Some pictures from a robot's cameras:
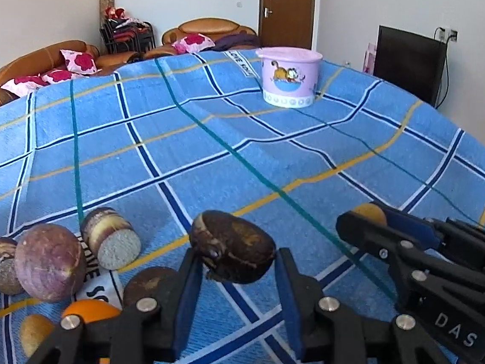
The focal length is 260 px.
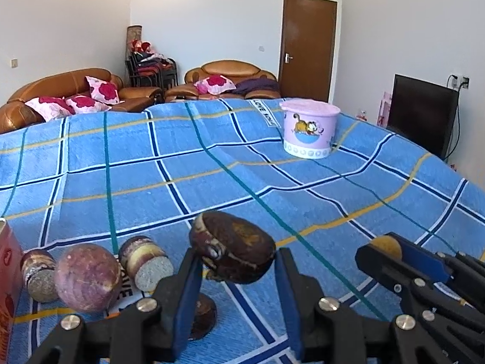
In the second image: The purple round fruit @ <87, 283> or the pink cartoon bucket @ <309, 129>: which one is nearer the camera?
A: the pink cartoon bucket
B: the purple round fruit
B: the purple round fruit
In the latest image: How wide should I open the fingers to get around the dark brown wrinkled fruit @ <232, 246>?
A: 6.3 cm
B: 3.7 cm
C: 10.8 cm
B: 3.7 cm
